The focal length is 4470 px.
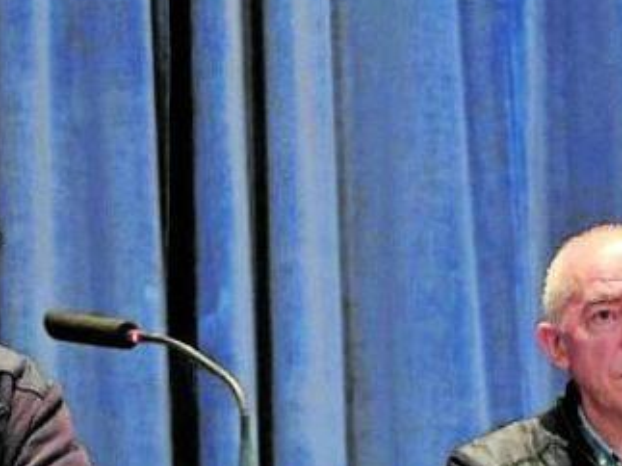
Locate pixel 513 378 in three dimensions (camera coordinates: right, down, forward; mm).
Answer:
(305, 220, 6747)

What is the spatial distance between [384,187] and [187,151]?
314mm

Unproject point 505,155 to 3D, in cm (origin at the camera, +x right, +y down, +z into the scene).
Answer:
(30, -12, 678)

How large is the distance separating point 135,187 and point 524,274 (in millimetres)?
784

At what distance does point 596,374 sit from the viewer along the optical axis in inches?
238

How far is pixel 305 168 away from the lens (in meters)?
6.43

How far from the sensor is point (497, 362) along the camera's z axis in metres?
6.75

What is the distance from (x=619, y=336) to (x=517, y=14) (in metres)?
1.00

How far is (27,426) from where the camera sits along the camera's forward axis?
5.40 metres

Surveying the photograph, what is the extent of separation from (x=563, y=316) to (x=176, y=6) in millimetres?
795

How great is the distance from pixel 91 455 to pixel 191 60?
64 centimetres

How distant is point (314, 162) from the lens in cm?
647

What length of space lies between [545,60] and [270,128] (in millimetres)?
717

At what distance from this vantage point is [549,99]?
22.9ft

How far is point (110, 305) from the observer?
244 inches

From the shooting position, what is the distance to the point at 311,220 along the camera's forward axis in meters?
6.42

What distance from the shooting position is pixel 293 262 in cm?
637

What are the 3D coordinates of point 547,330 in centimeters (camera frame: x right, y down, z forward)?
(33, 14, 624)
